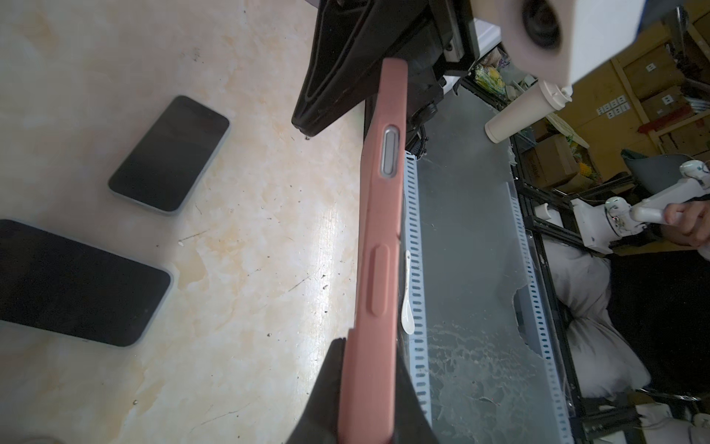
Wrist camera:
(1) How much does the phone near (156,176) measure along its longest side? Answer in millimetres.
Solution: 146mm.
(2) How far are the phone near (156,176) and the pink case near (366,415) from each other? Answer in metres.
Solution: 0.347m.
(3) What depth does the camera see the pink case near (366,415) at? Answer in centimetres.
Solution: 5.4cm.
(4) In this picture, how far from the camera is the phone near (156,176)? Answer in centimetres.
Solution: 29.2cm.
